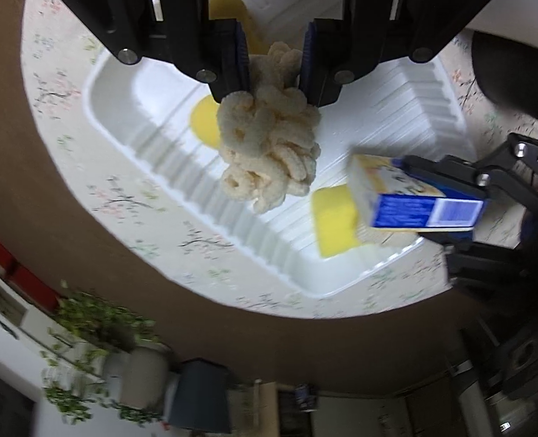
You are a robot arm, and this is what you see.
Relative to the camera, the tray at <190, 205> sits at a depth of 18.0 centimeters.
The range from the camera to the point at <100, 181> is 19.7 centimeters.
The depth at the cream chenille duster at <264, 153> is 10.0 centimeters.
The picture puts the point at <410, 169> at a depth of 12.6 centimeters.
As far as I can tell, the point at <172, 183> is 17.2 centimeters from the camera.
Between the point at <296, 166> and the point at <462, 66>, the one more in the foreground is the point at <296, 166>.
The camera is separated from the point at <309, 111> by 9.5 centimeters.
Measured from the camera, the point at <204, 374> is 150.3 centimeters away.
